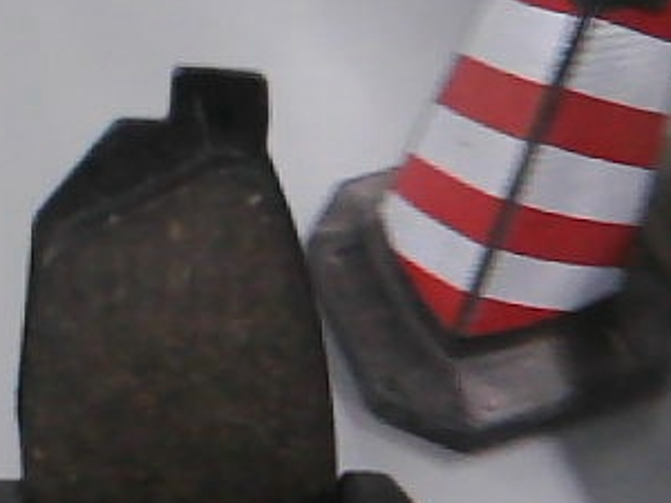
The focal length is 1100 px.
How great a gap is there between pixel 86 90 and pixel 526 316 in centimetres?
67.4

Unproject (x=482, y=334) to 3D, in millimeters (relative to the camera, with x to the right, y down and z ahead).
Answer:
(155, 90, 1218)

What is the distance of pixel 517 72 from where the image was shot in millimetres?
1014

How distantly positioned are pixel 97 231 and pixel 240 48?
1481 mm

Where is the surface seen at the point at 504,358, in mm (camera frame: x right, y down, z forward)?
(182, 118, 1243)

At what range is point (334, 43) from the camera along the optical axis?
1.594 meters

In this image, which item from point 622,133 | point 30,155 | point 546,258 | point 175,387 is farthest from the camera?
point 30,155

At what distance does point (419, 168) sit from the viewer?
1.185 m

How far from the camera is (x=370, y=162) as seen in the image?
146.5 cm

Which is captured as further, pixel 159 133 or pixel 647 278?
pixel 647 278

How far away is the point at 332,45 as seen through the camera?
5.219ft

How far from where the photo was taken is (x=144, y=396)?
0.122 meters

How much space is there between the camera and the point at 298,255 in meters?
0.129

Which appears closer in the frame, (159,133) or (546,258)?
(159,133)

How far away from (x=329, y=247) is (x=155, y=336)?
1.191m

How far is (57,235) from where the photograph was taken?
0.430 feet

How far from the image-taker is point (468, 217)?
113.2 centimetres

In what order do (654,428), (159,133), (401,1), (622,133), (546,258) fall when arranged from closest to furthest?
(159,133)
(622,133)
(546,258)
(654,428)
(401,1)

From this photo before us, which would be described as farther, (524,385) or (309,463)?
(524,385)

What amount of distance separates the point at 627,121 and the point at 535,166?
0.087 metres

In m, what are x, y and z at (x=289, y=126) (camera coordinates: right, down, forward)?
(-0.062, -0.168, 1.484)

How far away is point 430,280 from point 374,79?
44.0 cm

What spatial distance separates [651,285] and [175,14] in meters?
0.756
